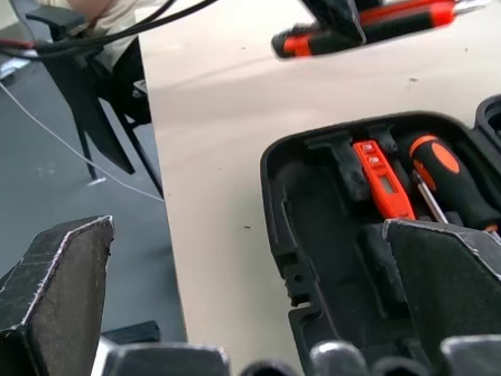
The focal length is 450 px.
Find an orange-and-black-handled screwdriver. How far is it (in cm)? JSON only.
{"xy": [448, 180], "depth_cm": 26.4}
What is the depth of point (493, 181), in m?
0.26
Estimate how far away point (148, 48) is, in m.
0.51
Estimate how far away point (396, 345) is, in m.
0.21
